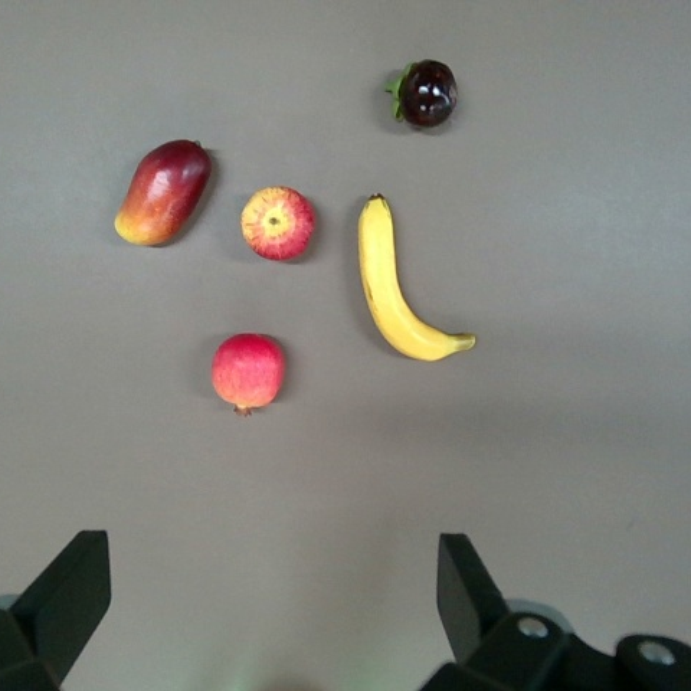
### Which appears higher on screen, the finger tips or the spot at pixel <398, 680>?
the finger tips

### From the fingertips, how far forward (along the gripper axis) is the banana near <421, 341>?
approximately 426 millimetres

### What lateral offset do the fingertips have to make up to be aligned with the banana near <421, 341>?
right: 127 millimetres

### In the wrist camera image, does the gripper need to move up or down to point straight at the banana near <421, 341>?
up

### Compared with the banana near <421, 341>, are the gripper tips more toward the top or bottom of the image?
bottom

